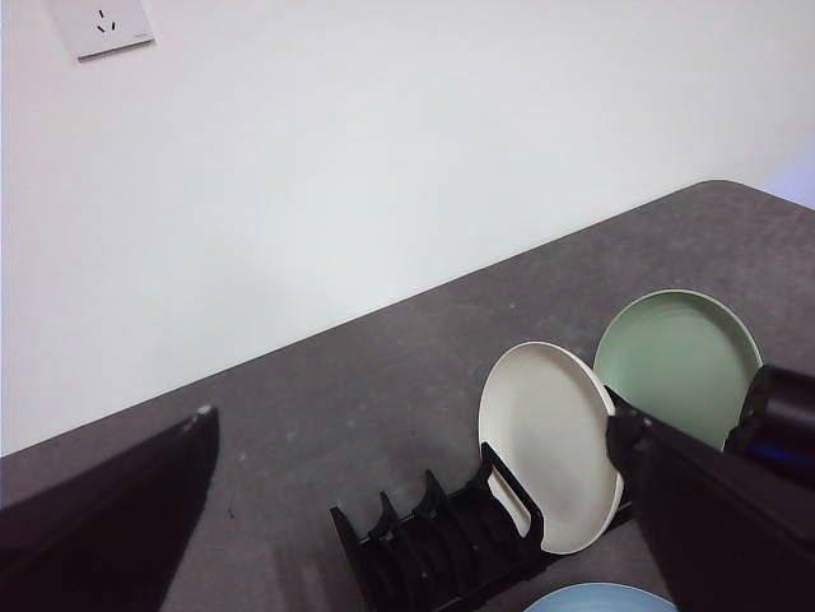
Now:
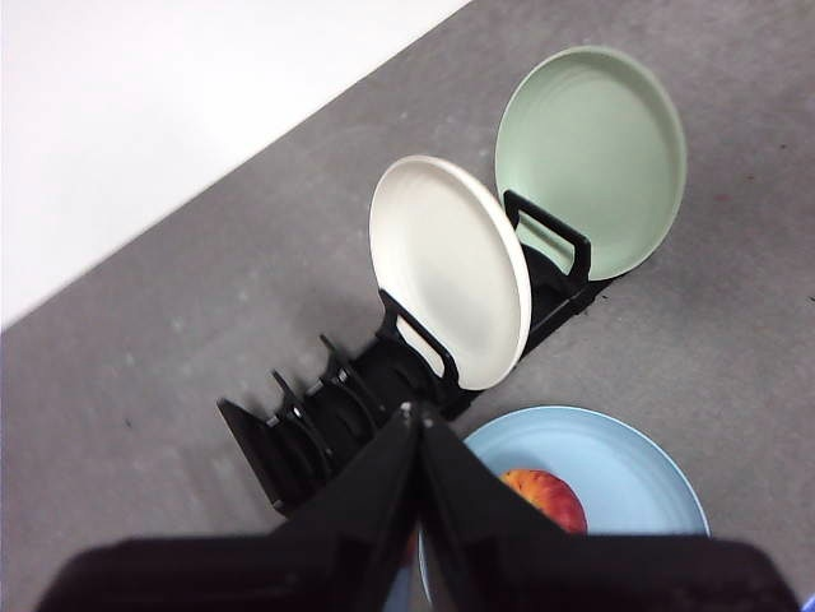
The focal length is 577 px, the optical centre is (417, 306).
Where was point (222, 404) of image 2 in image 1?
[333, 508]
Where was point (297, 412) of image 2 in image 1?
[390, 535]
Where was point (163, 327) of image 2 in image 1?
[277, 435]
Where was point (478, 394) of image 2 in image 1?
[555, 560]
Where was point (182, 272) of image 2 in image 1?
[302, 392]
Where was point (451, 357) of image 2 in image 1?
[541, 516]
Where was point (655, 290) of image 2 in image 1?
hidden
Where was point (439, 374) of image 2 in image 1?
[523, 532]
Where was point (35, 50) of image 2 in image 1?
[256, 202]
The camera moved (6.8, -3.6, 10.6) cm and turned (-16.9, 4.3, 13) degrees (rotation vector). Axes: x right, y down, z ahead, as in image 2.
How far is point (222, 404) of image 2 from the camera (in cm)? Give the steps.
Match in image 1: (333, 508)
Lens distortion: small
With the camera's turn undone = (333, 508) rotated by (16.9, -4.3, -13) degrees = (322, 350)
Disparity in x = 322 - 222 = 100 px
Pixels from centre = 322 - 417 = -95 px
Depth = (focal length × move right - pixels from centre × move ahead) / disparity = (577 × 6.8 - (-95) × 10.6) / 100 = (3923.6 - (-1007)) / 100 = 4930.6 / 100 = 49.3 cm
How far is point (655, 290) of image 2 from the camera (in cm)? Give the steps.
Match in image 1: hidden, so can't triangulate
Depth by eye ≈ 53.3 cm
